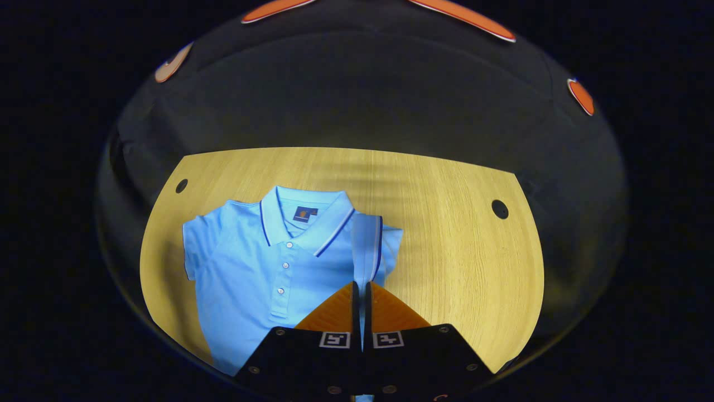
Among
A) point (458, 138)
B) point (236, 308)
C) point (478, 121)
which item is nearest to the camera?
point (236, 308)

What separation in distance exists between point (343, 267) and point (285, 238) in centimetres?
10.7

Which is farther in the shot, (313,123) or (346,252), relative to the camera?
(313,123)

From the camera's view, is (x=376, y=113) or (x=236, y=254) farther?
(x=376, y=113)

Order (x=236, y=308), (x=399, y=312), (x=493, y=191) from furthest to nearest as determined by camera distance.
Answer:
(x=493, y=191)
(x=236, y=308)
(x=399, y=312)

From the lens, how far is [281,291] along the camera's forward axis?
220mm

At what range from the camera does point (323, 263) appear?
255mm

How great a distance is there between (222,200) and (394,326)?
0.41 m

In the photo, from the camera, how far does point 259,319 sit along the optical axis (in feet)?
0.62

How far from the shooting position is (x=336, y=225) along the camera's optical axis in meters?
0.29

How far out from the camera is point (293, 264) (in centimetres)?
24.9

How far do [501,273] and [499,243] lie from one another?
2.87 inches

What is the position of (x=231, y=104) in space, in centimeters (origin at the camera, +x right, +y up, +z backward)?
(-25.0, 22.6, -22.9)

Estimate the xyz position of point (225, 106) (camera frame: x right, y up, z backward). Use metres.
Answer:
(-0.268, 0.227, -0.228)

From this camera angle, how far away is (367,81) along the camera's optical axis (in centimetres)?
21.0

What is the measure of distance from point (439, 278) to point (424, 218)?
0.418ft

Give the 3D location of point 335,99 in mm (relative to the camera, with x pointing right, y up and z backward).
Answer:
(-38, 204, -250)

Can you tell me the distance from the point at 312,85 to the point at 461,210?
0.38 metres

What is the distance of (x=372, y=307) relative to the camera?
0.10 metres

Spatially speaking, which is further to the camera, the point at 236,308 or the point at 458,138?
the point at 458,138

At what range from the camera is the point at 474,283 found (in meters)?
0.24

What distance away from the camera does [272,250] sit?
0.26 meters

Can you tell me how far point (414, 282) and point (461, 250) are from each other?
113mm
